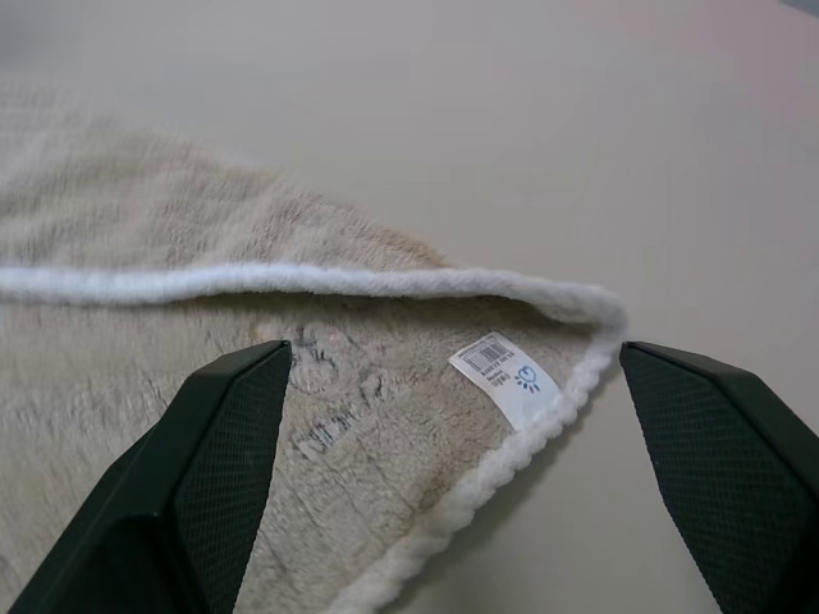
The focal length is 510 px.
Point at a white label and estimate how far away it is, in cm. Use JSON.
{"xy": [495, 365], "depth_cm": 17.4}
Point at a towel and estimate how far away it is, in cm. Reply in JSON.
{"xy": [158, 255], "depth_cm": 18.4}
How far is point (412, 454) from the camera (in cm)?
15.3
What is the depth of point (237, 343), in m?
0.171
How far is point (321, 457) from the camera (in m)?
0.149
